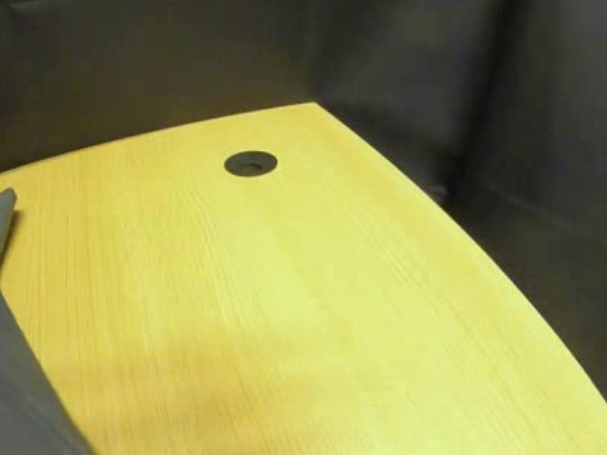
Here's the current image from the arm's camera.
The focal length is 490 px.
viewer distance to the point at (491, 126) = 57.2 cm
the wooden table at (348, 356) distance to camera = 29.6 cm
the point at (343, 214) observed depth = 42.7 cm
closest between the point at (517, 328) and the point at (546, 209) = the point at (517, 328)
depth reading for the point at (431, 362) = 29.4 cm
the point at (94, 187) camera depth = 47.5 cm
